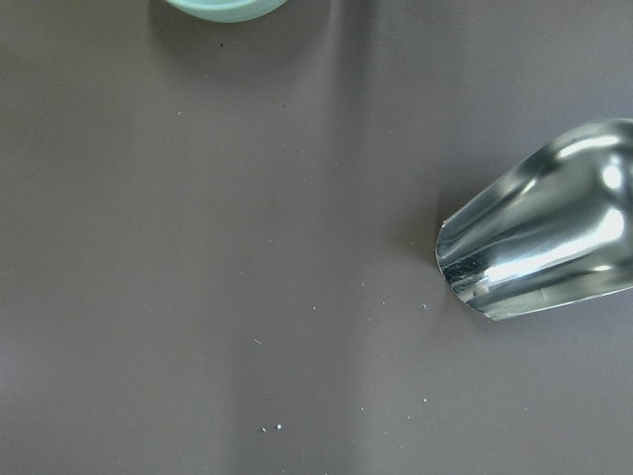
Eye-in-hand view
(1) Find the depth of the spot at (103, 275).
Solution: approx. 13.4 inches
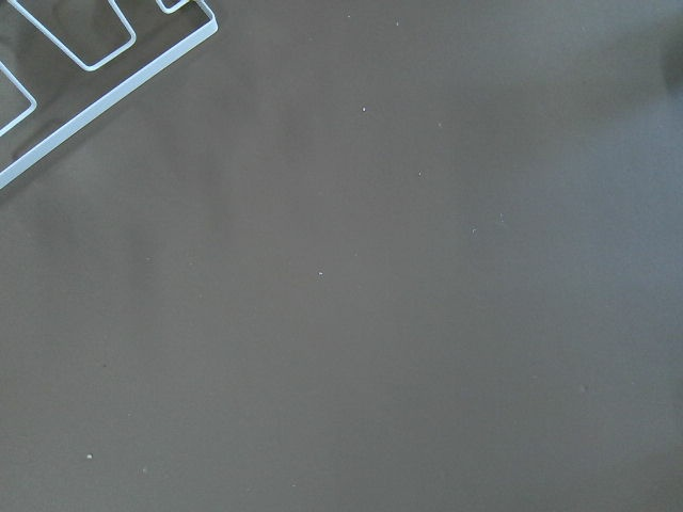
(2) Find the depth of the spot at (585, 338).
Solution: approx. 15.3 inches
